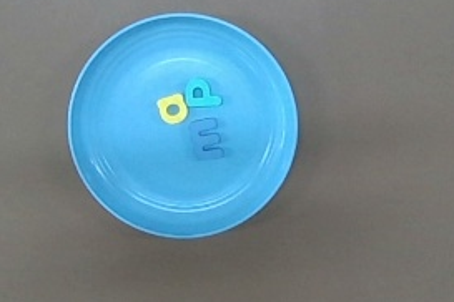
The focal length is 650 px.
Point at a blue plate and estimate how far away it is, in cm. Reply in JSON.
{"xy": [183, 128], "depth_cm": 57.0}
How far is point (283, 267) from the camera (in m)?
0.600
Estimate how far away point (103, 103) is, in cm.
56.2
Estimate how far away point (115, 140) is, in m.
0.571
